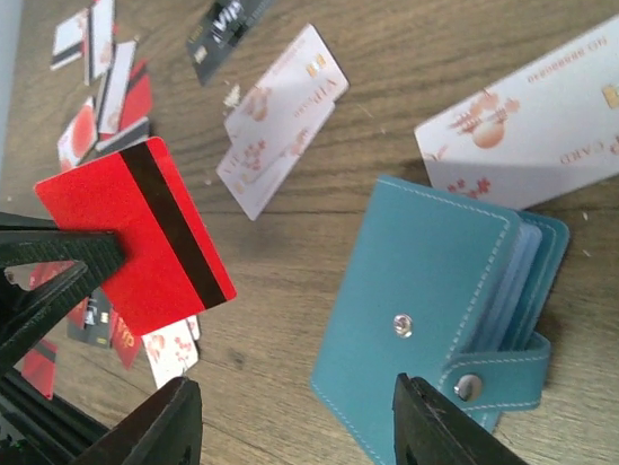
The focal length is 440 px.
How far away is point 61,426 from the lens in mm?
406

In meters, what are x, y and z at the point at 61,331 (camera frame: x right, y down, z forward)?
(-0.249, 0.099, 0.426)

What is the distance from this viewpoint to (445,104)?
203 mm

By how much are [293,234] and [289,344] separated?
0.06 m

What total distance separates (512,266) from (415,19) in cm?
13.2

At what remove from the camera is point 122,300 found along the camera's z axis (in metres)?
0.20

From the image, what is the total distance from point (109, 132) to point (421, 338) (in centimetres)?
35.7

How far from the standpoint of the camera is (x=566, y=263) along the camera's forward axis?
166mm

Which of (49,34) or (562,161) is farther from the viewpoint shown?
(49,34)

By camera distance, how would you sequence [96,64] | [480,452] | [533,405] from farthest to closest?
1. [96,64]
2. [533,405]
3. [480,452]

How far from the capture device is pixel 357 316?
0.19m

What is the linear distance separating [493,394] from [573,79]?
0.12 metres

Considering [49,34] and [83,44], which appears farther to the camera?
[49,34]

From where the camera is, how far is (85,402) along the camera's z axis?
0.38m

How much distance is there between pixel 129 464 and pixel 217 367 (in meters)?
0.23

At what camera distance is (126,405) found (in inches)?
13.32

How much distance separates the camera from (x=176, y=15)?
0.36 m

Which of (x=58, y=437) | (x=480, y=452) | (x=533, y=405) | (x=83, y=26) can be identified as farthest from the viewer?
(x=83, y=26)

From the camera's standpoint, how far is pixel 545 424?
0.16 m

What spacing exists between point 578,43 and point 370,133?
9.2cm

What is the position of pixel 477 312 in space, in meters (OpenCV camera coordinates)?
(0.055, 0.026, 0.147)

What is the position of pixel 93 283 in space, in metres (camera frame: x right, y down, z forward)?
(-0.091, 0.022, 0.180)

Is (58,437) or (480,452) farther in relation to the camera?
(58,437)
